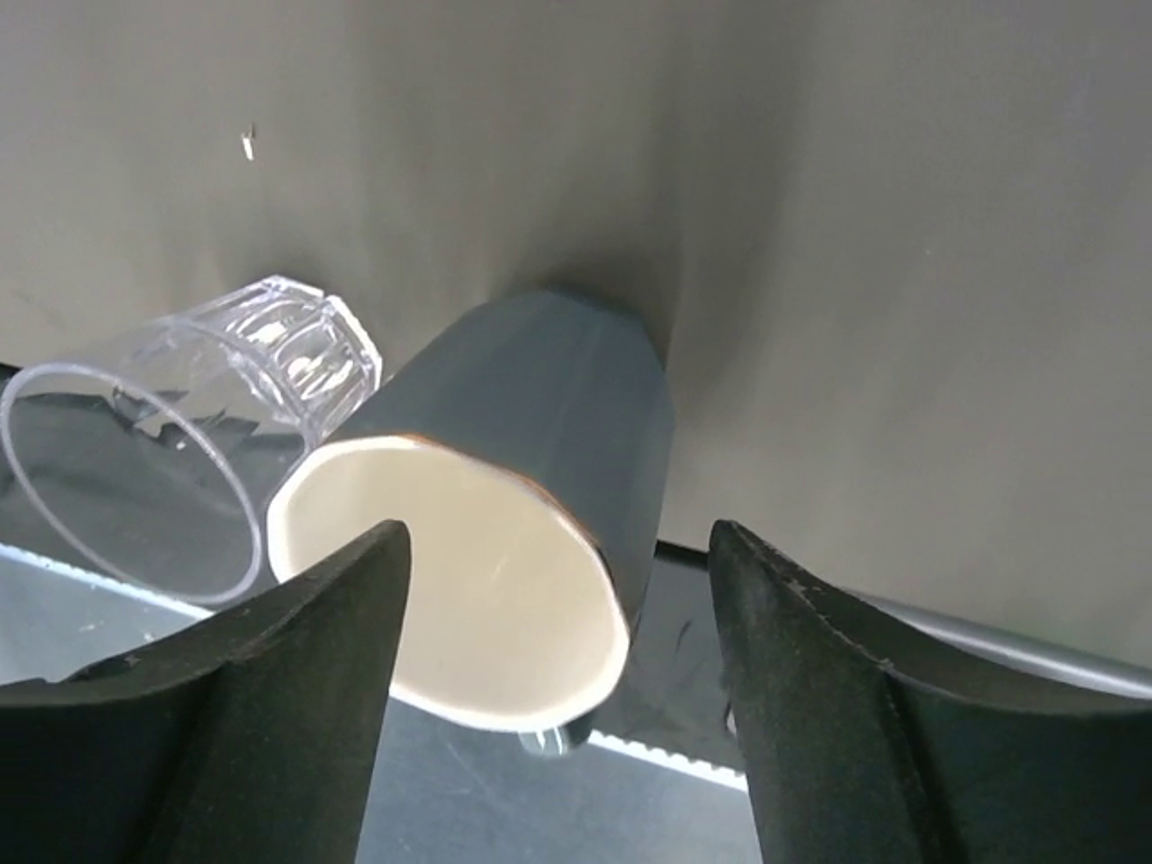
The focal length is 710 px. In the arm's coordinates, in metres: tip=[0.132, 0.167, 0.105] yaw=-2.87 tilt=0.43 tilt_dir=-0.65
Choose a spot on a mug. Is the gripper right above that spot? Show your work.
Mug: at (517, 445)
Spot straight below the gripper: (643, 351)
Gap right in the picture ~ -0.007 m
Gap up in the picture ~ 0.024 m (measured in the arm's xy plane; from this camera angle, the point appears below the landing spot)
Picture right, in the arm's axes = (cos(yaw), sin(yaw)) = (cos(-2.87), sin(-2.87)) = (-0.963, -0.268)
Picture up, in the arm's axes = (-sin(yaw), cos(yaw)) = (0.268, -0.963)
Move = gap right * picture right + gap up * picture up = -0.007 * (-0.963, -0.268) + 0.024 * (0.268, -0.963) = (0.013, -0.021) m
New position = tip + move = (0.132, 0.167) + (0.013, -0.021) = (0.145, 0.146) m
Length of the move = sqrt(0.013**2 + (-0.021)**2) = 0.025 m
Lined up (within 0.02 m)? 0.025 >= 0.02, so no
